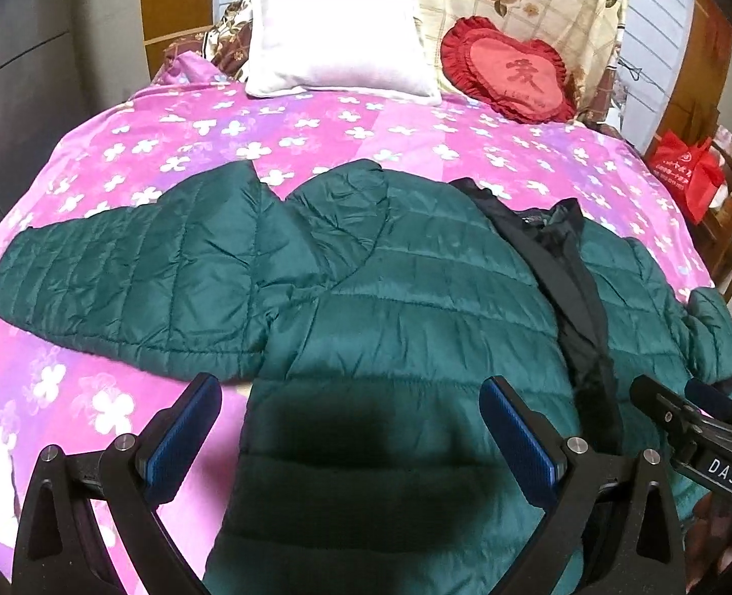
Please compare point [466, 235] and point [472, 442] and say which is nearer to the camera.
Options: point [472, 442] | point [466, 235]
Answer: point [472, 442]
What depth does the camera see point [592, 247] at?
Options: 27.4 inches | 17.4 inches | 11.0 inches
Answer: 11.0 inches
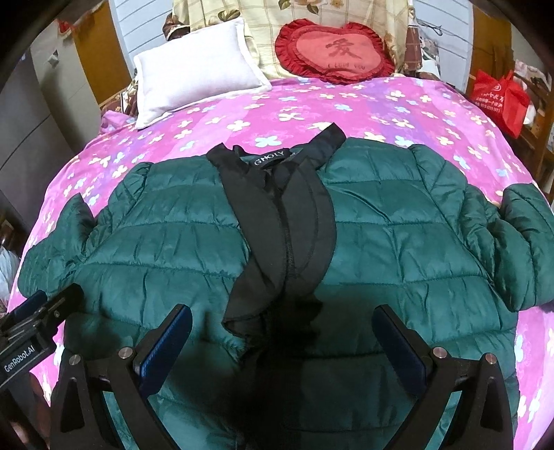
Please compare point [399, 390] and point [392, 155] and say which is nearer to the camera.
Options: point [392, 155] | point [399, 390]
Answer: point [399, 390]
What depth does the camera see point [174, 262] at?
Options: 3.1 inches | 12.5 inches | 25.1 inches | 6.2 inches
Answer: 6.2 inches
